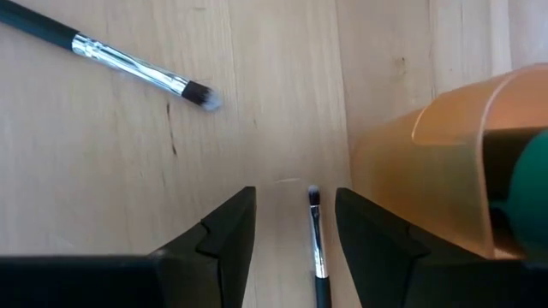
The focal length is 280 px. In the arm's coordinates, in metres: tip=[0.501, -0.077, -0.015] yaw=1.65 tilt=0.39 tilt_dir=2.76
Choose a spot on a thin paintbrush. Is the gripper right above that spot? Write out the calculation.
Thin paintbrush: at (18, 16)
Spot straight below the gripper: (299, 198)
Gap right in the image: about -0.091 m
Gap up in the image: about 0.059 m
Image right, in the arm's axes = (cos(yaw), sin(yaw)) = (cos(1.65), sin(1.65)) = (-0.079, 0.997)
Image up, in the arm's axes = (-sin(yaw), cos(yaw)) = (-0.997, -0.079)
Move = gap right * image right + gap up * image up = -0.091 * (-0.079, 0.997) + 0.059 * (-0.997, -0.079) = (-0.052, -0.095) m
Goal = tip + move = (0.501, -0.077) + (-0.052, -0.095) = (0.449, -0.172) m
Distance to move = sqrt((-0.052)^2 + (-0.095)^2) = 0.108 m
Lined up (within 0.02 m)? 0.108 >= 0.02, so no
